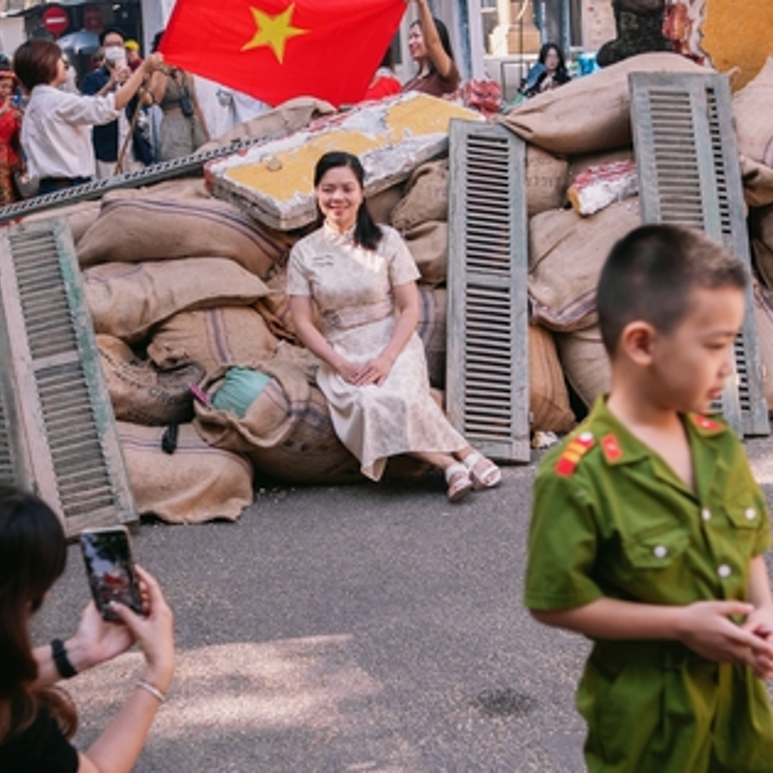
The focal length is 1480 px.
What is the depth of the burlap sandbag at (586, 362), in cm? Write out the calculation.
Edges: (572, 332), (592, 405)
Actual size ≈ 33.0 cm
Apparent size = sqrt((592 - 572)^2 + (405 - 332)^2) = 76 px
Distance from the camera = focal length * actual size / apparent size = 1480 * 33.0 / 76 = 642.6 cm
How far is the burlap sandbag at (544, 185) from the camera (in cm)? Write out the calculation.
Edges: (533, 146), (533, 215)
Actual size ≈ 33.1 cm
Apparent size = 215 - 146 = 69 px
Distance from the camera = focal length * actual size / apparent size = 1480 * 33.1 / 69 = 710.0 cm
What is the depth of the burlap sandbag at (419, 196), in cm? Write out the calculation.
Edges: (447, 160), (403, 234)
Actual size ≈ 40.0 cm
Apparent size = sqrt((447 - 403)^2 + (234 - 160)^2) = 86 px
Distance from the camera = focal length * actual size / apparent size = 1480 * 40.0 / 86 = 688.4 cm
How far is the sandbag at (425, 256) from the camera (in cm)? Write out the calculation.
Edges: (432, 221), (432, 285)
Actual size ≈ 29.0 cm
Apparent size = 285 - 221 = 64 px
Distance from the camera = focal length * actual size / apparent size = 1480 * 29.0 / 64 = 670.6 cm
